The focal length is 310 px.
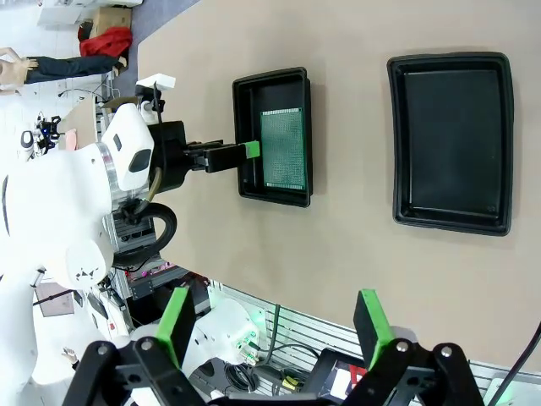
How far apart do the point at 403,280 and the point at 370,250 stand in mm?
62

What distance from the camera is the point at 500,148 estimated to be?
256mm

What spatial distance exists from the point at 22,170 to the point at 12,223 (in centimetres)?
5.8

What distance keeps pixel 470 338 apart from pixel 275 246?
13.39 inches

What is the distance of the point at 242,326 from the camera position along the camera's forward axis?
2.591ft

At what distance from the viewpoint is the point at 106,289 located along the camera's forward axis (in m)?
1.71

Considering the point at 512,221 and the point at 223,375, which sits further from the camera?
the point at 223,375

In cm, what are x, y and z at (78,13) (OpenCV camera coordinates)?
(-193.9, -200.3, 214.2)

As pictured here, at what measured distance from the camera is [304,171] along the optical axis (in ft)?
1.32

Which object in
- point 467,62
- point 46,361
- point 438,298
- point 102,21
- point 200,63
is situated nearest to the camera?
point 467,62

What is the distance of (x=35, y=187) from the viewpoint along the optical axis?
9.63 inches

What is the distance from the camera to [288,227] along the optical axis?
48.0cm

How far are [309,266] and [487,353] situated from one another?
0.30m

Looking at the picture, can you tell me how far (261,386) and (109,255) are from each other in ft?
2.48

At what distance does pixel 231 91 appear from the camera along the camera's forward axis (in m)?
0.49

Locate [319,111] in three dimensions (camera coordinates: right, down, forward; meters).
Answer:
(0.069, -0.138, 0.398)

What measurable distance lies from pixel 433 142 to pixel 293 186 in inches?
8.47

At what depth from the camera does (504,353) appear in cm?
28.2

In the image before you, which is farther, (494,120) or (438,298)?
(438,298)

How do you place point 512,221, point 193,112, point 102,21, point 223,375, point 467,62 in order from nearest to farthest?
1. point 467,62
2. point 512,221
3. point 193,112
4. point 223,375
5. point 102,21

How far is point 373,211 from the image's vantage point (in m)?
0.38

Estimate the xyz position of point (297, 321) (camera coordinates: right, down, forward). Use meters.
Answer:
(0.069, 0.273, 0.715)

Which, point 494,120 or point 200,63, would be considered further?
point 200,63
